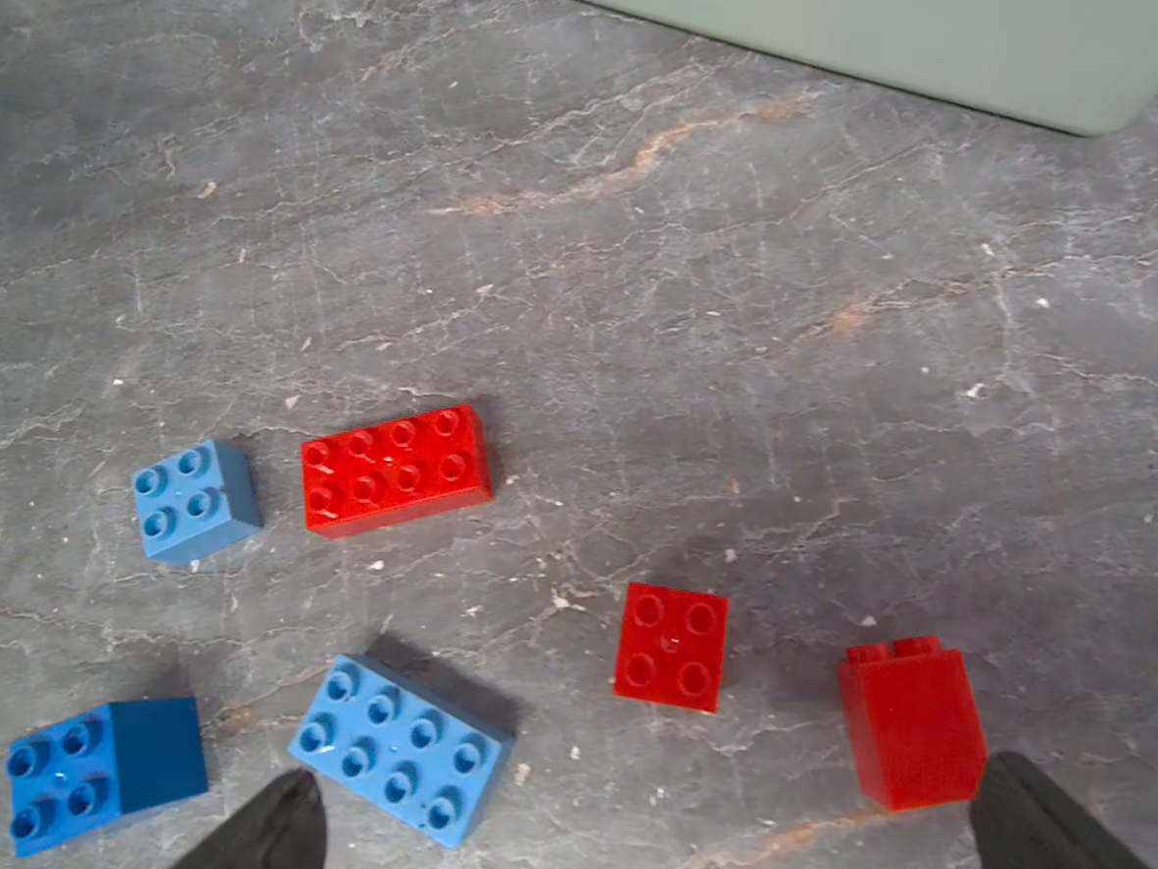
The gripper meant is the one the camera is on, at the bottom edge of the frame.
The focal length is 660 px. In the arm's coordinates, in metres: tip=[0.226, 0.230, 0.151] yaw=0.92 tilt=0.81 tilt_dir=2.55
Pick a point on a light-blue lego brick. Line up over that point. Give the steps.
Light-blue lego brick: pixel (381, 737)
Going straight down, the gripper lands at: (675, 754)
Gap right in the image ≈ -0.095 m
Gap up in the image ≈ 0.006 m
Image right, in the arm's axes = (cos(yaw), sin(yaw)) = (cos(0.92), sin(0.92)) = (0.606, 0.796)
Image up, in the arm's axes = (-sin(yaw), cos(yaw)) = (-0.796, 0.606)
Move = gap right × image right + gap up × image up = -0.095 × (0.606, 0.796) + 0.006 × (-0.796, 0.606) = (-0.062, -0.072) m
New position = tip + move = (0.226, 0.230) + (-0.062, -0.072) = (0.164, 0.158) m
Length of the move = √((-0.062)² + (-0.072)²) = 0.095 m
Lined up to begin with (within 0.02 m)? 0.095 ≥ 0.02, so no
